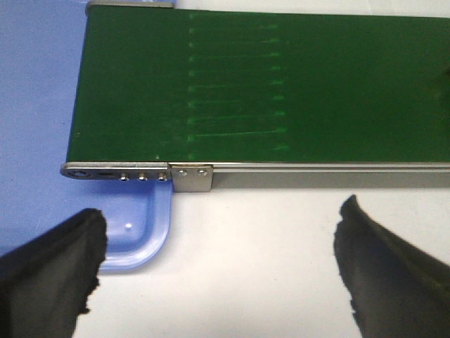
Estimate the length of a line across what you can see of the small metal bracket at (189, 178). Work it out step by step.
Physical size ≈ 3.3 cm
Edge pixels: (172, 178), (211, 178)
Apparent size = 211 − 172 = 39 px
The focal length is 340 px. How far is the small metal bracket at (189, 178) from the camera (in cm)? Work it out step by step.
Distance from the camera = focal length × physical size ÷ apparent size = 340 × 3.3 ÷ 39 = 28.8 cm
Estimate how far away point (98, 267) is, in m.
0.10
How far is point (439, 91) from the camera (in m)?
0.31
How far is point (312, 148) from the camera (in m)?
0.28
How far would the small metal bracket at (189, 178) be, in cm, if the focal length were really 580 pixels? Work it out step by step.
Distance from the camera = focal length × physical size ÷ apparent size = 580 × 3.3 ÷ 39 = 49.1 cm
